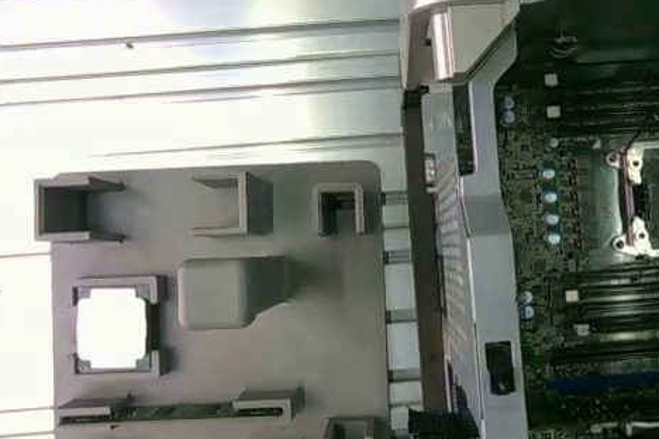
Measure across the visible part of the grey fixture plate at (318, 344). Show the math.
Real size ≈ 21.6 cm
Opposite edges: (56, 331), (385, 318)
Size in the image = √((385 − 56)² + (331 − 318)²) = 329 px
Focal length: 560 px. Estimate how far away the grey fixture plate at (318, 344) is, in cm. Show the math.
Distance = focal length × real size ÷ size in the image = 560 × 21.6 ÷ 329 = 36.8 cm
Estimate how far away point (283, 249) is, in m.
0.37
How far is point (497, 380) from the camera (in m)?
0.21
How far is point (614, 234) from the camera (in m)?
0.36
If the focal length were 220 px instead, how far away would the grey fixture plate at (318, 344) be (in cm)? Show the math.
Distance = focal length × real size ÷ size in the image = 220 × 21.6 ÷ 329 = 14.4 cm
